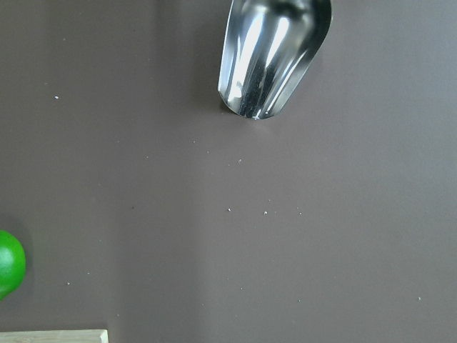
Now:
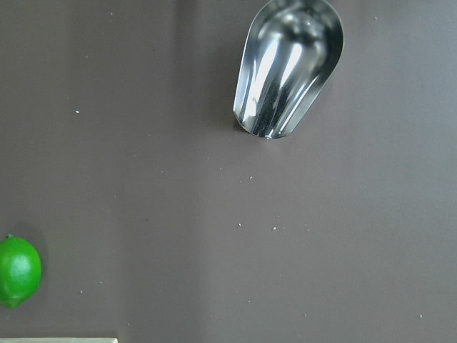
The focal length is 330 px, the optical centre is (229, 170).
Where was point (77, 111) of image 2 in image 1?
[56, 97]
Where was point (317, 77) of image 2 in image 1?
[305, 52]
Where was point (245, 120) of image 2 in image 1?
[231, 100]
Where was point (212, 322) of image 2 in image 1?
[204, 311]
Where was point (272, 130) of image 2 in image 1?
[259, 110]
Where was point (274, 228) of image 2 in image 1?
[265, 212]
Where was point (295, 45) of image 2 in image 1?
[281, 19]
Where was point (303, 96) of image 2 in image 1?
[291, 73]
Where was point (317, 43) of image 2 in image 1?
[305, 16]
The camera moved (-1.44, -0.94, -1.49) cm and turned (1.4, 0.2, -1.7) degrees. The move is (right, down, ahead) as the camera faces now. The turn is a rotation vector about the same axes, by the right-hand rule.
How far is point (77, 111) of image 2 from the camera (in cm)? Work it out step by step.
Match in image 1: (56, 97)
Lens distortion: small
Corrected for the turn = (56, 97) rotated by (-1.4, -0.2, 1.7) degrees = (58, 100)
Disparity in x = 58 - 77 = -19 px
Pixels from centre = 58 - 229 = -171 px
Depth = (focal length * move right - pixels from centre * move ahead) / disparity = (330 * (-1.44) - (-171) * (-1.49)) / (-19) = (-475.2 - 254.79) / (-19) = -729.99 / (-19) = 38.4 cm
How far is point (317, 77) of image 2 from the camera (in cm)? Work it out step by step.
Match in image 1: (305, 52)
Lens distortion: small
Corrected for the turn = (305, 52) rotated by (-1.4, -0.2, 1.7) degrees = (306, 63)
Disparity in y = 63 - 77 = -14 px
Pixels from centre = 63 - 170 = -107 px
Depth = (focal length * move down - pixels from centre * move ahead) / disparity = (330 * (-0.94) - (-107) * (-1.49)) / (-14) = (-310.2 - 159.43) / (-14) = -469.63 / (-14) = 33.5 cm
